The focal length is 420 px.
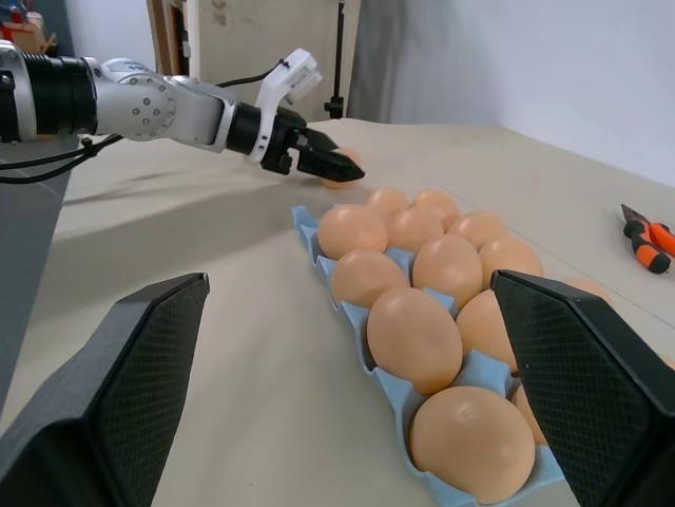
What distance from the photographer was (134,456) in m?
0.063

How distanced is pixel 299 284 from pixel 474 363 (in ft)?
0.455

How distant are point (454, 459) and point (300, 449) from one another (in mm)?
67

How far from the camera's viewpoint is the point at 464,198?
491 mm

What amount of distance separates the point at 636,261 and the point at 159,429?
17.59 inches

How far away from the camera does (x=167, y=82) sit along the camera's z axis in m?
0.346

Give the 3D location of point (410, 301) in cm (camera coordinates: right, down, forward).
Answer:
(3.8, 2.4, 20.0)

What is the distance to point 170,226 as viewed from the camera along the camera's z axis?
34.8 centimetres

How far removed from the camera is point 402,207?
32.9 centimetres

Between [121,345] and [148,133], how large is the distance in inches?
13.22

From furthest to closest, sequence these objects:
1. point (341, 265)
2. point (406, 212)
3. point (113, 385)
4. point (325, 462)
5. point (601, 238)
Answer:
point (601, 238) > point (406, 212) > point (341, 265) > point (325, 462) > point (113, 385)

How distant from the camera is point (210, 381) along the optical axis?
0.685 feet

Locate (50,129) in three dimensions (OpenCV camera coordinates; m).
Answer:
(-0.208, -0.090, 0.307)

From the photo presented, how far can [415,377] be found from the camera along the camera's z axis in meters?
0.183

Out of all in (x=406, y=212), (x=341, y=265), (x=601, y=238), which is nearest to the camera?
(x=341, y=265)

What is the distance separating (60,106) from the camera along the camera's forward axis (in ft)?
0.987

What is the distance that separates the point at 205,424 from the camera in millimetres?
187

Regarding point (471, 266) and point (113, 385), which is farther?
point (471, 266)

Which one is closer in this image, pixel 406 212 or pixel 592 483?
pixel 592 483

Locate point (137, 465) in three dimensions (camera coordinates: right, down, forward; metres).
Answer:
(-0.030, 0.033, 0.064)

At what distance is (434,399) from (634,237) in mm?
368

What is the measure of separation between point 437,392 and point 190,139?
1.033ft
